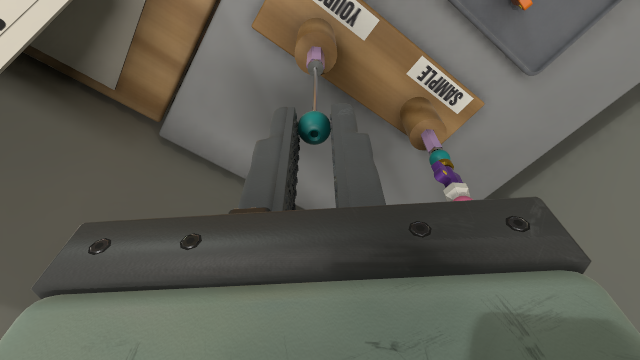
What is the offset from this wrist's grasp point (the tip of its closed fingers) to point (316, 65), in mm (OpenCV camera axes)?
(0, -50, 61)

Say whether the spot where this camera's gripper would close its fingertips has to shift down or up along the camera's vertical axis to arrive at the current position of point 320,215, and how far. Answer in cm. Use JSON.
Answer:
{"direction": "down", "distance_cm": 3.6}

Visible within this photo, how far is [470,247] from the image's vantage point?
2.64 inches

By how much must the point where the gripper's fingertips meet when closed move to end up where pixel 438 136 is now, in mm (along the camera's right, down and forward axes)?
(107, -11, 130)

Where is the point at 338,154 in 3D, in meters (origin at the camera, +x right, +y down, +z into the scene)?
(0.007, -0.009, 0.121)

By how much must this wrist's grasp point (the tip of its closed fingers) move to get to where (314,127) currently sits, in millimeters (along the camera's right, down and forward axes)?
(0, 4, -13)

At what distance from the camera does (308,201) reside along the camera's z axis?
1.340 ft

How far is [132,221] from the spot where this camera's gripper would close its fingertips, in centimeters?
9.9

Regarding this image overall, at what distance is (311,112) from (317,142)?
1.4cm

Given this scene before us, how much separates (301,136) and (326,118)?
1.4 cm

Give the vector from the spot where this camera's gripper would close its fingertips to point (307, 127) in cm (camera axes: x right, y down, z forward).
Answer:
(-0.3, 0.4, -1.2)

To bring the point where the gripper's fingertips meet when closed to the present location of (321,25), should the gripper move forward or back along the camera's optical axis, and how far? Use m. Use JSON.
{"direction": "forward", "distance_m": 0.094}

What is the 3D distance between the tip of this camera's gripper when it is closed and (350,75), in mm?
161

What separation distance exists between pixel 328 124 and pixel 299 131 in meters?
0.014

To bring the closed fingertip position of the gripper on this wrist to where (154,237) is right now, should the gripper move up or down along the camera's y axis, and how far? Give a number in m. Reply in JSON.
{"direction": "down", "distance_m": 0.040}

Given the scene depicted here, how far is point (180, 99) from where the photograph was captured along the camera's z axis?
326mm

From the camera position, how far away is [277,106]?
0.331m

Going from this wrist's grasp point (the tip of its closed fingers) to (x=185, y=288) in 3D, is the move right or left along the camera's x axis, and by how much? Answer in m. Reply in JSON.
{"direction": "left", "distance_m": 0.024}

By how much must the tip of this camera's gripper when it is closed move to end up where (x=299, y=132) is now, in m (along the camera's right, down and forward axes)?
(-0.007, 0.005, -0.008)

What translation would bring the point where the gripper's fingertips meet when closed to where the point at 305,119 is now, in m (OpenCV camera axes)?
(-0.004, 0.000, -0.011)
